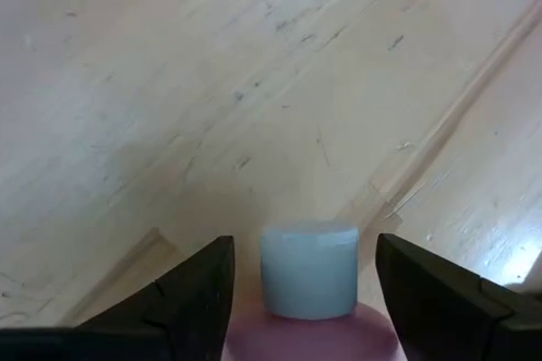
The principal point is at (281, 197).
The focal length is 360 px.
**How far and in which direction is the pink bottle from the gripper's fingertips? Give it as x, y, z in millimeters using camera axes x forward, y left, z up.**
(-13, 1, -22)

